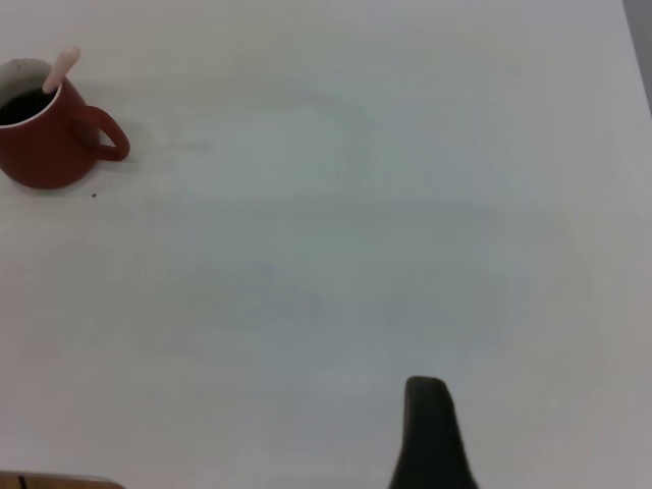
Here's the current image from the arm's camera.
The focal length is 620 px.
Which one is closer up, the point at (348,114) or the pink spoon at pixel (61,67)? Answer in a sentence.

The pink spoon at pixel (61,67) sits closer.

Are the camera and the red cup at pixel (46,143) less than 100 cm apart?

yes

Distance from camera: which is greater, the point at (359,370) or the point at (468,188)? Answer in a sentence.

The point at (468,188) sits farther back.

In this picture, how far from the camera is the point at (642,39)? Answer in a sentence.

Its depth is about 67.8 cm.

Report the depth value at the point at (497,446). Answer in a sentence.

It's roughly 47.2 cm from the lens.

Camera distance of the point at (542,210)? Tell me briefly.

Looks like 57.0 cm.

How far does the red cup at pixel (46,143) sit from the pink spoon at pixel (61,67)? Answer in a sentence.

I'd say 6.6 cm.

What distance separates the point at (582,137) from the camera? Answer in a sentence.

It's roughly 61.0 cm from the lens.

